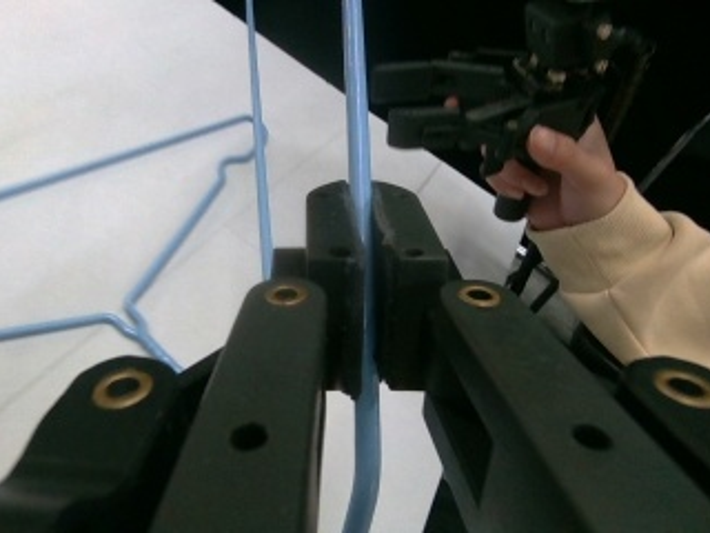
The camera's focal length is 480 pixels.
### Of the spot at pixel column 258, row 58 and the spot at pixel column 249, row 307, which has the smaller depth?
spot at pixel column 249, row 307

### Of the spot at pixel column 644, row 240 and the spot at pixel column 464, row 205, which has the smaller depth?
spot at pixel column 644, row 240

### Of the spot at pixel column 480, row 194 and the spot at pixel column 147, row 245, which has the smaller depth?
spot at pixel column 147, row 245

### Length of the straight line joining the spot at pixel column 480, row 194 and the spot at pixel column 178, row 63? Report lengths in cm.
31.4

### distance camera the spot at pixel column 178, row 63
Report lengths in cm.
41.4

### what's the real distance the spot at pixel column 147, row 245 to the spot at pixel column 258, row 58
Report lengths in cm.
27.7

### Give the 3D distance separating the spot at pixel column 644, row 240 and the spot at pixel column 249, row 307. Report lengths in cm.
31.7

